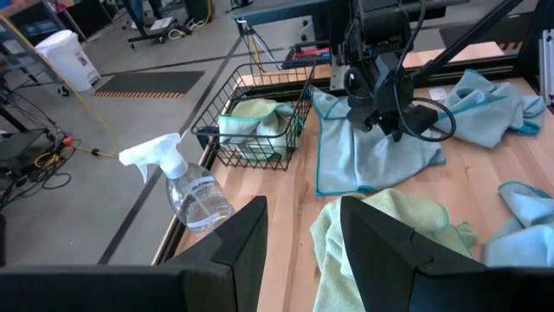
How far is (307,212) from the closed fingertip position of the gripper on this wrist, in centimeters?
43.4

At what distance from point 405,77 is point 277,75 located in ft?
1.771

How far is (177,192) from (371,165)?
1.231ft

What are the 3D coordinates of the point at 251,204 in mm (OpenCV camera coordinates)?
(-10, 16, 97)

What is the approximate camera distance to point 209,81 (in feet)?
9.581

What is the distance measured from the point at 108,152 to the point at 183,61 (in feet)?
5.043

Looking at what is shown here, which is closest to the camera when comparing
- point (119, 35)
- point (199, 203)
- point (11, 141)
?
point (199, 203)

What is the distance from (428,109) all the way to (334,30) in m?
0.624

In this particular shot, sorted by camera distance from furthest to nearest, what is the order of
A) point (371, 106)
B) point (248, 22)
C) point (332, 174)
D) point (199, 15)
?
point (199, 15), point (248, 22), point (332, 174), point (371, 106)

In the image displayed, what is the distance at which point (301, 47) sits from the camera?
2062 millimetres

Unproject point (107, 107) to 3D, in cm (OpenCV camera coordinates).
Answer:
(-187.3, -55.3, 303.4)

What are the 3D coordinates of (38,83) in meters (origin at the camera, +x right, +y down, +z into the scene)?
(-3.531, -1.099, 4.064)

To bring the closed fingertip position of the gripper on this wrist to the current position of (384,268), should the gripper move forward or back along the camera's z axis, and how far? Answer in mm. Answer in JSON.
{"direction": "back", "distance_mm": 39}

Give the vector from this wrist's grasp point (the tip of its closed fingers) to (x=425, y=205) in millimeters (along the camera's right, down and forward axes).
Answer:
(185, 44, 264)

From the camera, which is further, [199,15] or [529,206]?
[199,15]

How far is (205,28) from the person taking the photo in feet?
13.497

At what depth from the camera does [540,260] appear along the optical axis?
379 mm

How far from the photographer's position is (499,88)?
0.616m

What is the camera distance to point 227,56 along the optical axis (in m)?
3.234

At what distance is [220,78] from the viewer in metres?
2.893

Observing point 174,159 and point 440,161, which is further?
point 440,161

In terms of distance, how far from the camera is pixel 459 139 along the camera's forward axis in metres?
0.568

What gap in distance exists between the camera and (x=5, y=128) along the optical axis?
3066mm

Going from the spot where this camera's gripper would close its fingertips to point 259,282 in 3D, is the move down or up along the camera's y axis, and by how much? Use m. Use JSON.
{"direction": "down", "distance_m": 0.019}

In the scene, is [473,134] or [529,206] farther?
[473,134]

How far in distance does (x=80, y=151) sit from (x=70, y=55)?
149.5cm

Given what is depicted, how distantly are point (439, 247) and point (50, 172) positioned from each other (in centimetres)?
313.3
